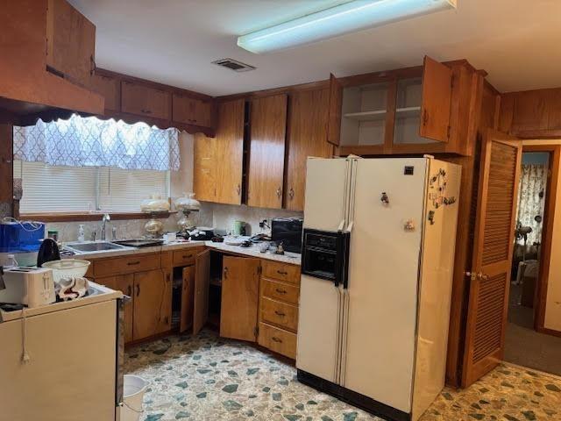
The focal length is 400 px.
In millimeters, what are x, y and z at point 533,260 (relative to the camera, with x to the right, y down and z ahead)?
(3689, 735, 5855)

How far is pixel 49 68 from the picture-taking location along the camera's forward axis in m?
1.82

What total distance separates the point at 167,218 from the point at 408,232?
9.03ft

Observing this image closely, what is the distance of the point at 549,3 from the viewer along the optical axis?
1.85 metres

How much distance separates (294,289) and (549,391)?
6.84ft

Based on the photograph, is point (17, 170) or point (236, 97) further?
point (236, 97)

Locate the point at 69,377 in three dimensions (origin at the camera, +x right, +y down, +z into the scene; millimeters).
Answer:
(-904, 716, 1722)

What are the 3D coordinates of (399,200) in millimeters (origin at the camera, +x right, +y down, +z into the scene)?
(745, -63, 2518)

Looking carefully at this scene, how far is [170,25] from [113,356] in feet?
6.04

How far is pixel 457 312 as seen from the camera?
300cm

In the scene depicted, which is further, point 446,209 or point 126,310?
point 126,310

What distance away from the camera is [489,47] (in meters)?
2.43

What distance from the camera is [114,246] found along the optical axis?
3539 mm

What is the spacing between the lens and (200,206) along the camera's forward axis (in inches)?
180

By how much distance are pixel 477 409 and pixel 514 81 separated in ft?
7.87

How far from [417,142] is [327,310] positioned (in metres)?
1.44

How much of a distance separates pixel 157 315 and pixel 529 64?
11.4ft

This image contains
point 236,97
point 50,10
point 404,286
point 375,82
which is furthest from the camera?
point 236,97

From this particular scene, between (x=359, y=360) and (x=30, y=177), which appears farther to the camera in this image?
(x=30, y=177)

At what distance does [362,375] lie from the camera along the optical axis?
271cm

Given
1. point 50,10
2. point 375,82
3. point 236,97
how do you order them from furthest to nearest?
point 236,97 > point 375,82 > point 50,10

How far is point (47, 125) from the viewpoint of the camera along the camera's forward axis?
3.35 metres

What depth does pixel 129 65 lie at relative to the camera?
327 cm
